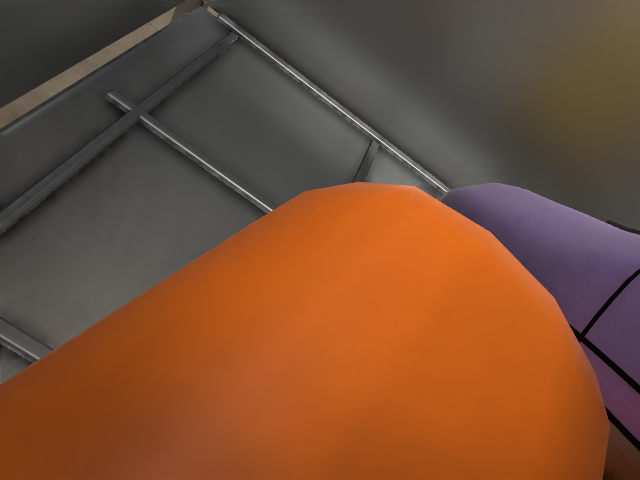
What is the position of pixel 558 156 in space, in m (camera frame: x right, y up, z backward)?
(0.188, 0.066, -0.423)

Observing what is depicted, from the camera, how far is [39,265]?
0.237 meters

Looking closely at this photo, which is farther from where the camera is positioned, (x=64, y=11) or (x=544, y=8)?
(x=544, y=8)

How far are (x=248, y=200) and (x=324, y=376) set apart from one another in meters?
0.302

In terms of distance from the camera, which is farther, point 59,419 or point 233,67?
point 233,67

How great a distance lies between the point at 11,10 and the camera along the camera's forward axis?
226mm

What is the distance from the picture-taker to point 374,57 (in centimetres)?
41.7

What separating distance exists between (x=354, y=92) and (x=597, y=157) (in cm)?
19.7

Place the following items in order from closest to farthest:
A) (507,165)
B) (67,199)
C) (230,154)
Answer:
(67,199) < (230,154) < (507,165)

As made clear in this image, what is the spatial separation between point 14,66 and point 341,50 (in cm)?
24.2

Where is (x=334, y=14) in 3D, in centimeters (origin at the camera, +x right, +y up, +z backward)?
(1.1, 17.1, -40.6)

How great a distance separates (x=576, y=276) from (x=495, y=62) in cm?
35.9

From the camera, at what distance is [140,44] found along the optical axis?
0.361 m

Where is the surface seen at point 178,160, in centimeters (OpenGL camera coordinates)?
(-8.4, 4.7, -31.9)

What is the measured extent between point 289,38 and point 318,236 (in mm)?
414

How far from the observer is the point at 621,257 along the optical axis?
0.235ft

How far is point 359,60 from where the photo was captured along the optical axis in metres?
0.422

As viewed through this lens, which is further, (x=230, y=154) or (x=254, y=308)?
(x=230, y=154)

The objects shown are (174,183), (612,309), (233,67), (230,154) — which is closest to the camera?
(612,309)

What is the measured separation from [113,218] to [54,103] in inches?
3.09

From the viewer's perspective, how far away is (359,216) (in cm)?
5.0

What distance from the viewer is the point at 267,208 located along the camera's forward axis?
0.326m

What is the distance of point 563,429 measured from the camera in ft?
0.145
